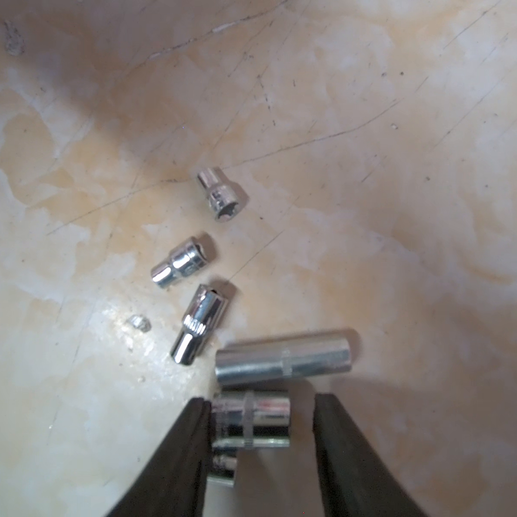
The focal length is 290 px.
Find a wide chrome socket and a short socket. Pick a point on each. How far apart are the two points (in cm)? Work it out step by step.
Wide chrome socket: at (209, 304), depth ≈ 10.1 cm
Short socket: at (185, 259), depth ≈ 10.4 cm
Gap in the image plane ≈ 1.7 cm
Depth gap = 10.4 - 10.1 = 0.3 cm
Total distance = √(gap in the image plane² + depth gap²) = √(1.7² + 0.3²) = 1.7 cm
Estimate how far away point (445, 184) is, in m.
0.112
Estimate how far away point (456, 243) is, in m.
0.109
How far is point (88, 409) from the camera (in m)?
0.108
